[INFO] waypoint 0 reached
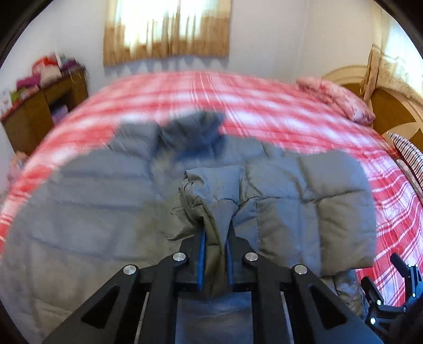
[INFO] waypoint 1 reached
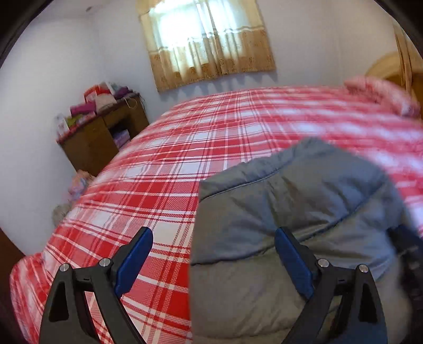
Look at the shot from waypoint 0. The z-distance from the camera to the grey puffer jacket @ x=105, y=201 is 17 centimeters.
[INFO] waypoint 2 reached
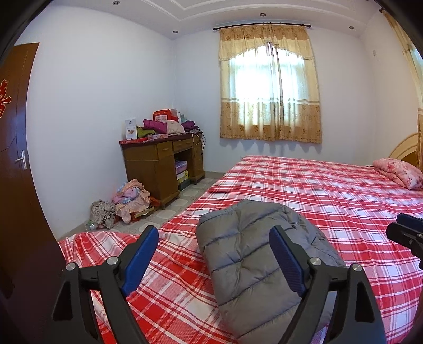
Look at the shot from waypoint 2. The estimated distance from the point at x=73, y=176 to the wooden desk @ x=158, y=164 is 94 centimeters.
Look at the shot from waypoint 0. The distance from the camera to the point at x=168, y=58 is 142 centimeters.
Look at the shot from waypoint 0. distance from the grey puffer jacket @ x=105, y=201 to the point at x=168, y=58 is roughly 194 centimeters
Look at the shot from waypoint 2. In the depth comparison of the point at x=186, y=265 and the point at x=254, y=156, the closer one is the point at x=186, y=265.
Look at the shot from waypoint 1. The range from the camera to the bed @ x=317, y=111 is 48 centimeters.
